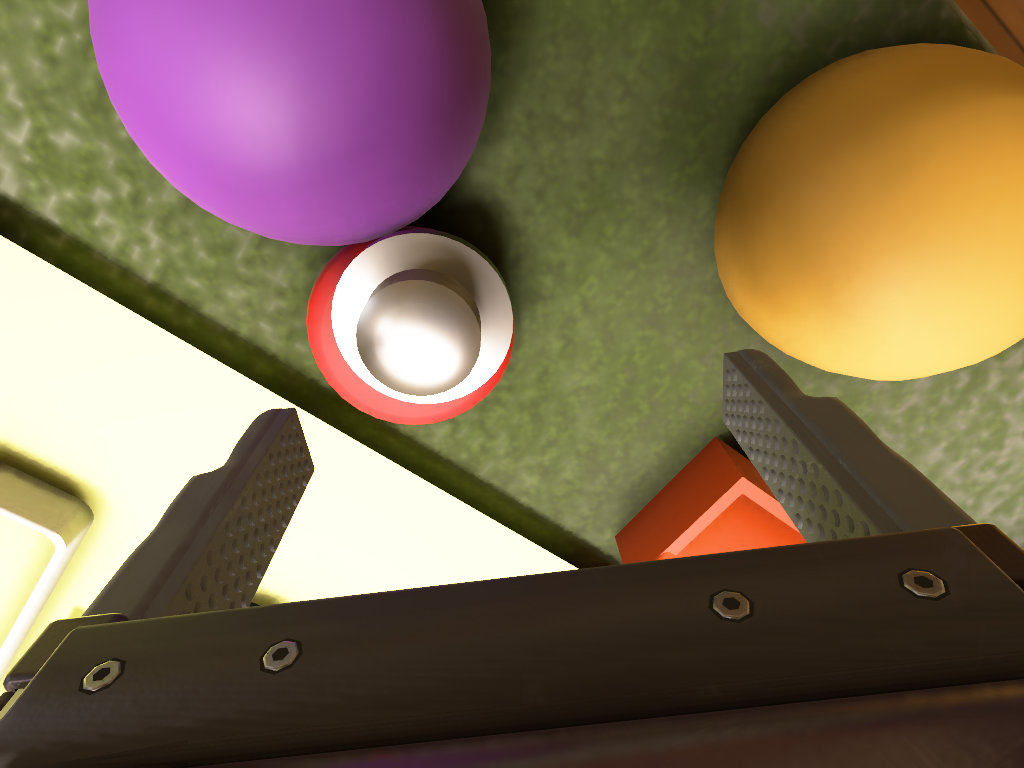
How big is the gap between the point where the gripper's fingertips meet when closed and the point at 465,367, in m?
0.026

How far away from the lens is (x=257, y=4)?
0.121 meters

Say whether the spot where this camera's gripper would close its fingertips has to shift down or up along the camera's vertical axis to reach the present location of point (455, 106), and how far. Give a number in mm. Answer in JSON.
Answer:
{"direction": "up", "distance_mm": 75}

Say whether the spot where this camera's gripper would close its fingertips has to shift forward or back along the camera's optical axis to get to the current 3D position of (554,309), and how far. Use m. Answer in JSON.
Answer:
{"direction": "forward", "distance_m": 0.052}

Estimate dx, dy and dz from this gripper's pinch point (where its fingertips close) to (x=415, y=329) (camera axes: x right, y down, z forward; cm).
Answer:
(-2.7, -2.3, 1.1)

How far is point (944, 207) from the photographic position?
0.488 ft

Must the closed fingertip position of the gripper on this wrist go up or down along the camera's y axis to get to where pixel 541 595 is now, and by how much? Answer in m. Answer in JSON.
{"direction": "down", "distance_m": 0.017}

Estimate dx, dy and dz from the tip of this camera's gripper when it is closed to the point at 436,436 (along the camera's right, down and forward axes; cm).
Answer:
(-2.9, 1.2, 7.2)

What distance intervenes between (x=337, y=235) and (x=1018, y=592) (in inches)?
6.01

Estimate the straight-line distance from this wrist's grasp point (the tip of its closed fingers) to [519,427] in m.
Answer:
0.072

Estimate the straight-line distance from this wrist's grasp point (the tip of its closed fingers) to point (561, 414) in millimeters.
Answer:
73

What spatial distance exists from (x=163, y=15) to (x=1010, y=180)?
190mm

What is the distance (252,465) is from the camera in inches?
5.35

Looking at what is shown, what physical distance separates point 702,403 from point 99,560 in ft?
0.789

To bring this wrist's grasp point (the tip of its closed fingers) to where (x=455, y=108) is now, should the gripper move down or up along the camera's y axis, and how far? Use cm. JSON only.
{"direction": "up", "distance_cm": 7.5}

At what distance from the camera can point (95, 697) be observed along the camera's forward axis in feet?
0.221

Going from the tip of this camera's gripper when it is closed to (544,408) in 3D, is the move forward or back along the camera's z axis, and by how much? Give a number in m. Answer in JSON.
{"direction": "forward", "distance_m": 0.069}

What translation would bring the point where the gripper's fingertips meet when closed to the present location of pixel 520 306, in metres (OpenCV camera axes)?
(0.003, -0.035, 0.051)

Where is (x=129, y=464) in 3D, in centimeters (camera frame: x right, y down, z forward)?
(-13.7, 2.9, 22.1)

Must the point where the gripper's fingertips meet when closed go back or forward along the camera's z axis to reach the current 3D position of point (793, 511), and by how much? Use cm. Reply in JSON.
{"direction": "back", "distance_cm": 3.9}
